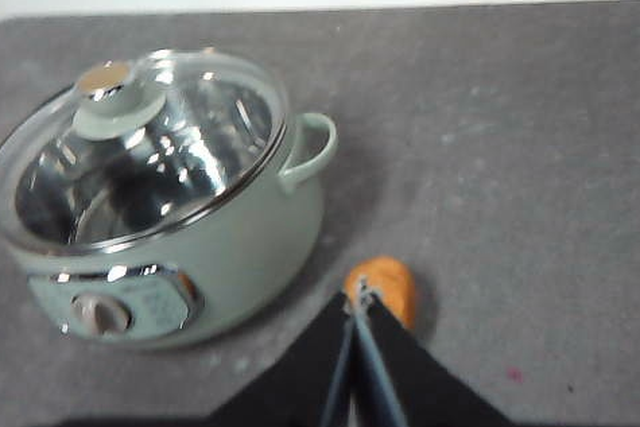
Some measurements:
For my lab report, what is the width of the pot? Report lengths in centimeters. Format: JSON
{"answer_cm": 22.6}
